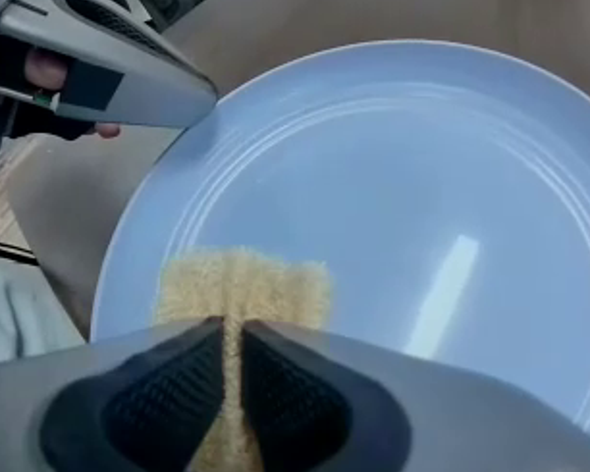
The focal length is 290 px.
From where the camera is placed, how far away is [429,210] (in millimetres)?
144

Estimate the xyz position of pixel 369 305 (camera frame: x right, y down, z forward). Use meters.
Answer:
(0.032, 0.030, 0.132)

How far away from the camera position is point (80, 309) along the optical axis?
5.95 inches

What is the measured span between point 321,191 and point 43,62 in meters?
0.139

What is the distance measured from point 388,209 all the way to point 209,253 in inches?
3.51

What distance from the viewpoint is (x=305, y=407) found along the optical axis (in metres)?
0.083

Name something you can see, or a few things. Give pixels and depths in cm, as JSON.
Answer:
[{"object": "yellow sponge", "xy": [241, 286], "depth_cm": 12.8}, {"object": "pale blue plate", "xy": [473, 210], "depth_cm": 14.0}]

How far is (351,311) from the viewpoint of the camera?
132 mm

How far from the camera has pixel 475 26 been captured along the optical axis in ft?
0.680

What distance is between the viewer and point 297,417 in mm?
87

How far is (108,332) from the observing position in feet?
0.376

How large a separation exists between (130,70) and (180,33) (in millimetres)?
278

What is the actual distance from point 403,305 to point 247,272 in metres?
0.069

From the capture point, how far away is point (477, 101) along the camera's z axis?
154 mm

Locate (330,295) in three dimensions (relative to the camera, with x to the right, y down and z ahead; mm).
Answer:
(16, 26, 131)

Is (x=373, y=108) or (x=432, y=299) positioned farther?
(x=373, y=108)

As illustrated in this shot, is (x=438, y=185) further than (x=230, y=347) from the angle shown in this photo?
Yes

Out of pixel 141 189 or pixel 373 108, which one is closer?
pixel 141 189
